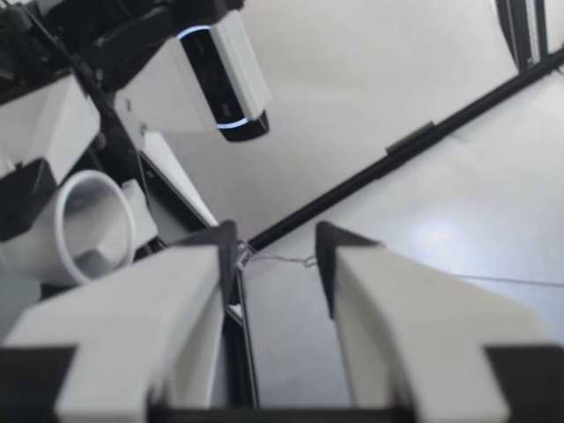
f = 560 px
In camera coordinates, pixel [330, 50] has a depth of 80.4 centimeters.
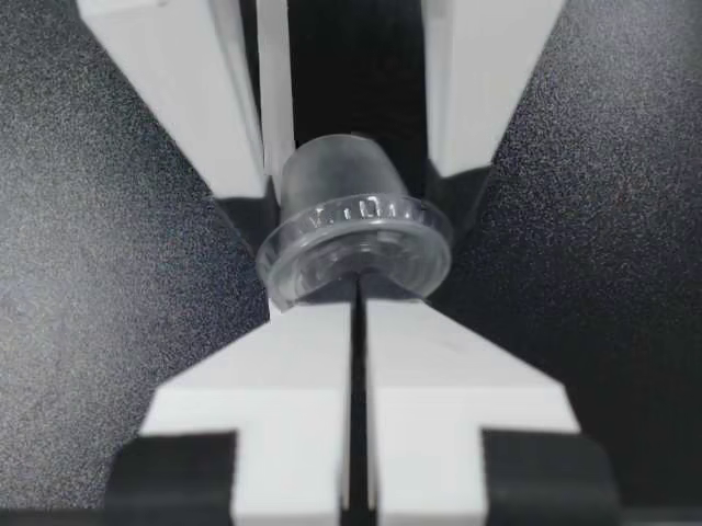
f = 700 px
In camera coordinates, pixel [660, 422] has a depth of 17.6 centimeters.
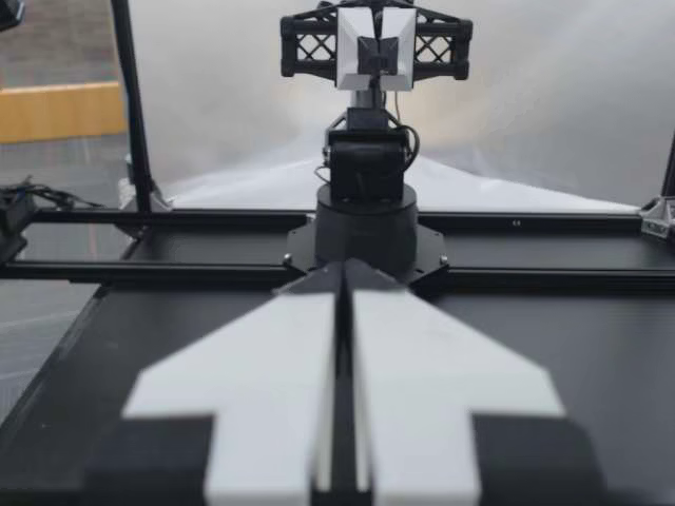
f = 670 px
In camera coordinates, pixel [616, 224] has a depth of 80.2 centimeters.
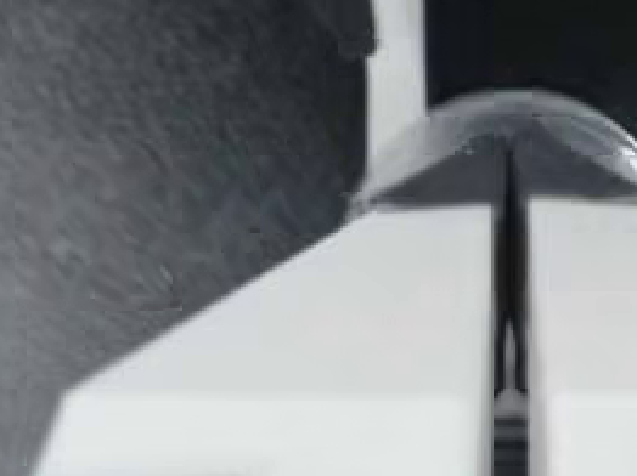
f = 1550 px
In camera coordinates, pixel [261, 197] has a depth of 23.9 centimeters.
